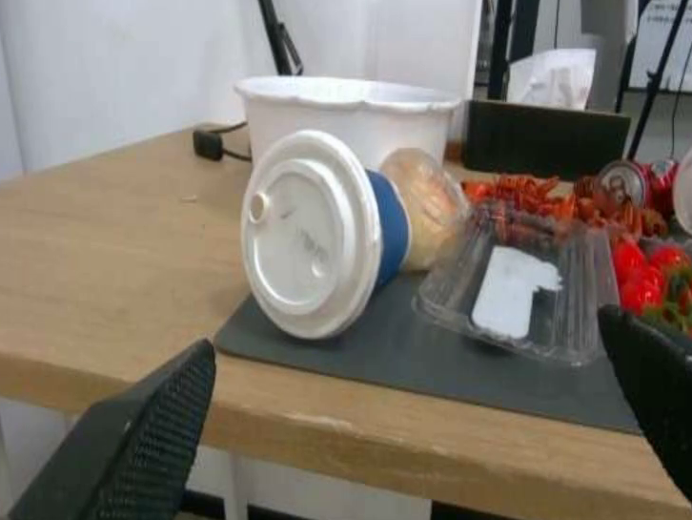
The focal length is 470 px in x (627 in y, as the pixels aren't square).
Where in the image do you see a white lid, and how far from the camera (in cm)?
(314, 232), 25.3 cm

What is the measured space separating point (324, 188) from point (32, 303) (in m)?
0.200

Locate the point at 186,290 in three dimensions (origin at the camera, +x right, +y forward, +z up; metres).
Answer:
(-0.110, 0.326, -0.017)

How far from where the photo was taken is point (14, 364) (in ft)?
0.820

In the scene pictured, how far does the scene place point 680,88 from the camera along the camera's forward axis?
2.179m

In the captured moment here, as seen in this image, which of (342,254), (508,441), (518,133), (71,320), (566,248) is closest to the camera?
(508,441)

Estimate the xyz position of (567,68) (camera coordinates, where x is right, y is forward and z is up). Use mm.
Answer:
(328, 682, 211)

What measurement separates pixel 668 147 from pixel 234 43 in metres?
2.542

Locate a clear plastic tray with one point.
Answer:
[518, 288]

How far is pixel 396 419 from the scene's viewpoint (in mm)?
221

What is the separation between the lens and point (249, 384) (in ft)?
0.782

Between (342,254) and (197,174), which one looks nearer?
(342,254)

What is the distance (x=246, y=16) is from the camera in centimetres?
82.8

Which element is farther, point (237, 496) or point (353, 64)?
point (237, 496)

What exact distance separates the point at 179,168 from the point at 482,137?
420mm

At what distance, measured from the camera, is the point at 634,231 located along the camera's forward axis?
0.413 meters

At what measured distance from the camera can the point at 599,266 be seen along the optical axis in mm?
319

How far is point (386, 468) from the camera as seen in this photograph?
0.211 metres

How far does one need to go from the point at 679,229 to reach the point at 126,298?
0.531 metres
